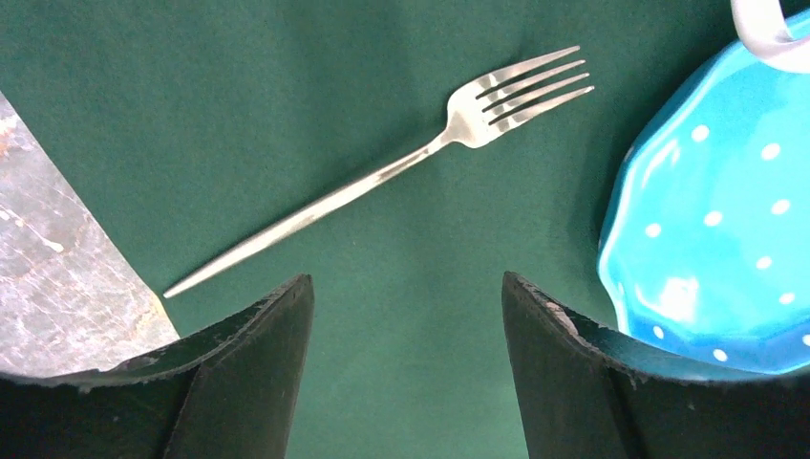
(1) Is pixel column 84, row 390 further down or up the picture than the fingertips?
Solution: In the picture, pixel column 84, row 390 appears further down.
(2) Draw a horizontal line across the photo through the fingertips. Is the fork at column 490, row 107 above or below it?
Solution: In the photo, the fork at column 490, row 107 is above the fingertips.
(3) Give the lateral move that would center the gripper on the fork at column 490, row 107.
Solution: Roughly 37 millimeters to the right.
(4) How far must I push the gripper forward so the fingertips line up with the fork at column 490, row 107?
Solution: Around 74 millimeters to go.
